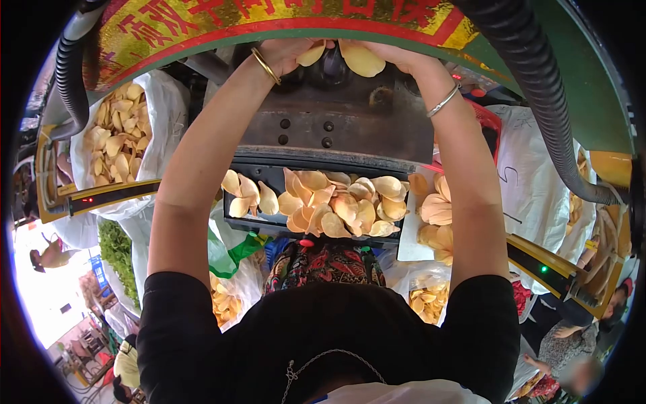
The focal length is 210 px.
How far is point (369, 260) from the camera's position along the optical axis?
566 mm

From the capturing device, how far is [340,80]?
30.4cm

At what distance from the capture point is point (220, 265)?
2.190 ft

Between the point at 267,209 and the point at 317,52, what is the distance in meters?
0.420

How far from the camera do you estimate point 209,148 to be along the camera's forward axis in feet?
0.637

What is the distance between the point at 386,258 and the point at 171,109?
935mm

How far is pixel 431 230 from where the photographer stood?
1.678 ft

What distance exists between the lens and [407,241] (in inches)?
22.84

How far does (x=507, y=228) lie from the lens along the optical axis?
1.254ft

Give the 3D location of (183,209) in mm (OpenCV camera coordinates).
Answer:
(-161, 3, 189)

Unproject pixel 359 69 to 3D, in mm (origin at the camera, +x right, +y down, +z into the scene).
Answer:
(44, -198, 252)

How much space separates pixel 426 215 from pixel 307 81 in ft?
1.343

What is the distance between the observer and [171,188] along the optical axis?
181 millimetres

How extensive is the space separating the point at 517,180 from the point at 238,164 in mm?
726

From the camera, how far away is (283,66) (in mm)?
212

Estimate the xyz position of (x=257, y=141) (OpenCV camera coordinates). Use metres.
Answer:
(-0.143, -0.130, 0.384)
